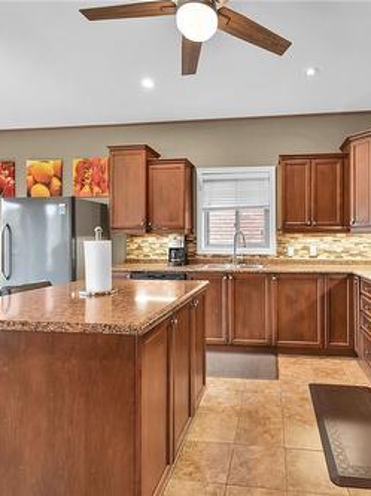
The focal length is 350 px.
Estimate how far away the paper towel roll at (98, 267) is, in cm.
192.1
